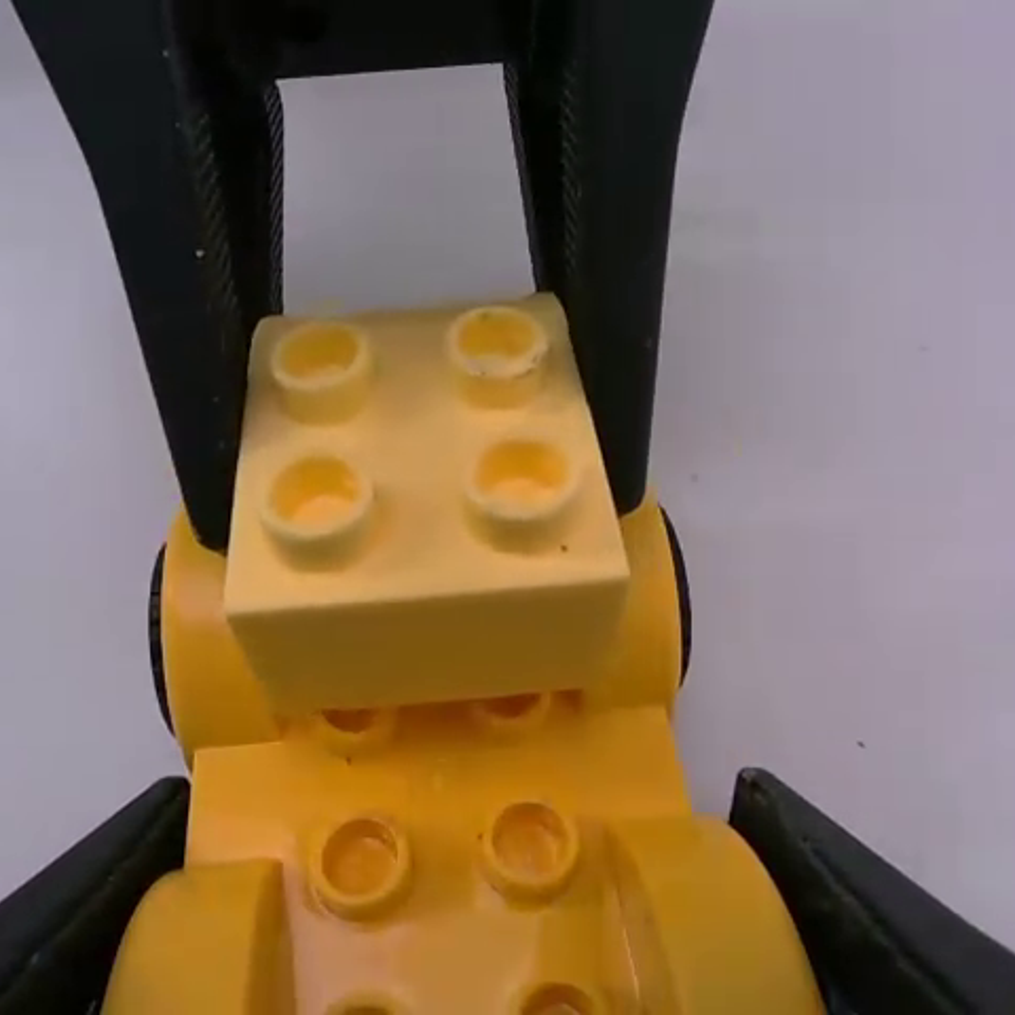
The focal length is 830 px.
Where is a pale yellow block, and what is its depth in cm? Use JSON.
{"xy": [423, 476], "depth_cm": 7.4}
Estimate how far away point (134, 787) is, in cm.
10.9
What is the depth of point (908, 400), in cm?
14.8
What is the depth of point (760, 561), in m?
0.128
